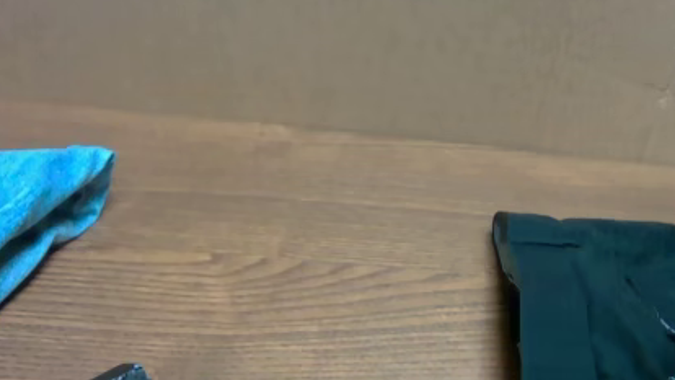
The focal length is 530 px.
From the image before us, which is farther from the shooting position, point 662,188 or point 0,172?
point 662,188

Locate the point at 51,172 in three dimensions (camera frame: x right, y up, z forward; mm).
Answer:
(-187, 11, 378)

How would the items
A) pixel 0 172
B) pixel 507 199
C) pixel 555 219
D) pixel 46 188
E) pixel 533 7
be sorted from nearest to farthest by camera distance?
pixel 46 188 < pixel 0 172 < pixel 555 219 < pixel 507 199 < pixel 533 7

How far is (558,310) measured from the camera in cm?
33.3

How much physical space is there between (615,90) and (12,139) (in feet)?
2.07

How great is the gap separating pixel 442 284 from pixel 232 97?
1.124 feet

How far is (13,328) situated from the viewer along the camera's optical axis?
1.072ft

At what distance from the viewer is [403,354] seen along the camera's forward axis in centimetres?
32.1

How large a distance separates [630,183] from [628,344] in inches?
12.32

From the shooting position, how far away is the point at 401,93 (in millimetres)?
600

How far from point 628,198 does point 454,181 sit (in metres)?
0.19

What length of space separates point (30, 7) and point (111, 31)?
0.08 metres

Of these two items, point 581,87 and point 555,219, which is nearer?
point 555,219

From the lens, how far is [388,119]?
61.5cm

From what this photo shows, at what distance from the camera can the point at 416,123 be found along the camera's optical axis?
2.017 feet

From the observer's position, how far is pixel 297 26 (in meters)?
0.57

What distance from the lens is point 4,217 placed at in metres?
0.34

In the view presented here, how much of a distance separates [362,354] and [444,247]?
140mm

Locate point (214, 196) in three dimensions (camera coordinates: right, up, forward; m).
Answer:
(-0.104, -0.006, 0.473)

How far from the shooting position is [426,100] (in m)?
0.60

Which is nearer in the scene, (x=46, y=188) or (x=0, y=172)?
(x=46, y=188)

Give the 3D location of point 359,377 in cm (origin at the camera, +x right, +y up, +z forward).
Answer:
(1.3, -10.9, 30.4)

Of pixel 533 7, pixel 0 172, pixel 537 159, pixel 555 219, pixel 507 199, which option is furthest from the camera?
pixel 537 159
